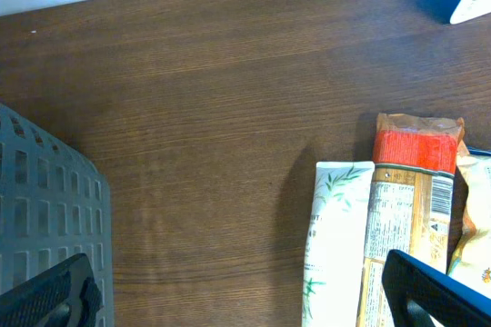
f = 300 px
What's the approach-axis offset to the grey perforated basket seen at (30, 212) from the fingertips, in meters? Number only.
0.105
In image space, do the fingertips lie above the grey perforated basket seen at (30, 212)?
no
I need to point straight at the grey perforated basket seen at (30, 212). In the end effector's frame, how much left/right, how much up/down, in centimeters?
15.3 left / 5.3 down
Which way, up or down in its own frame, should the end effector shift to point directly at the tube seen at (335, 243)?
down
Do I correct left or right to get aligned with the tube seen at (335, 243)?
right
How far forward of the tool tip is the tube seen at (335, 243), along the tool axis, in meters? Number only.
0.160
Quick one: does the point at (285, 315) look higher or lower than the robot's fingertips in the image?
lower
